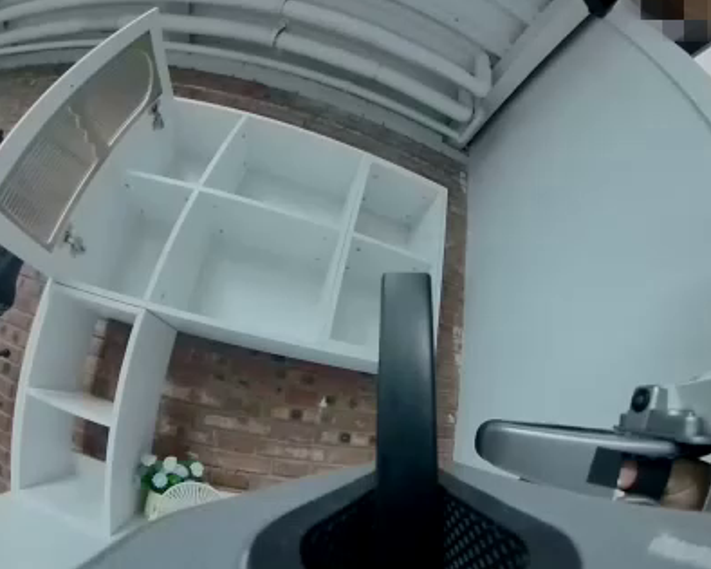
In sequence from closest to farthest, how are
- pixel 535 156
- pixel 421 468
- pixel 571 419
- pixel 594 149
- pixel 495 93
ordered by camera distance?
pixel 421 468, pixel 571 419, pixel 594 149, pixel 535 156, pixel 495 93

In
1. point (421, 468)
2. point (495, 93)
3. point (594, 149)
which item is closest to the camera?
point (421, 468)

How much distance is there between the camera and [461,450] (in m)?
0.91

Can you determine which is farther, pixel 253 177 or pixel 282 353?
pixel 253 177

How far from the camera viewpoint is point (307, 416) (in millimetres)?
840

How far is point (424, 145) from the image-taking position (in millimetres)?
1518

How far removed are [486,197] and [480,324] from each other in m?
0.68

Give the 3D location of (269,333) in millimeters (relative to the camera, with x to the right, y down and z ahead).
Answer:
(-196, 106, 615)

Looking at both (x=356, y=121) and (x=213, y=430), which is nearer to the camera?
(x=213, y=430)

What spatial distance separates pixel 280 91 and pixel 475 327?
1570mm

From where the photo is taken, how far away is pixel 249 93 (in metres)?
1.31

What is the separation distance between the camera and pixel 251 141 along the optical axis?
911mm

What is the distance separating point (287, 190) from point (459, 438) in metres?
1.19

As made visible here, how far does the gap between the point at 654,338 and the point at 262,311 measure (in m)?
1.11

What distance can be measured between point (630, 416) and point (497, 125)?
5.647 ft

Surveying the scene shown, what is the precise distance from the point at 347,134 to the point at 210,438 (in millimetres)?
1439

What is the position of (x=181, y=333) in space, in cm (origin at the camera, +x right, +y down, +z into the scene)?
(-56.5, 13.9, 83.0)

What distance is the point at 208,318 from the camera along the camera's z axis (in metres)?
0.59

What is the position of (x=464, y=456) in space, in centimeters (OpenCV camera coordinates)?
(41.4, 67.9, 88.2)

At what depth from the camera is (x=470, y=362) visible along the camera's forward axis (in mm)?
1043

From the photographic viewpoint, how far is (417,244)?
100.3 cm

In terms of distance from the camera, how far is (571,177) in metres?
0.79

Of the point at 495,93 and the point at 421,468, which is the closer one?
the point at 421,468
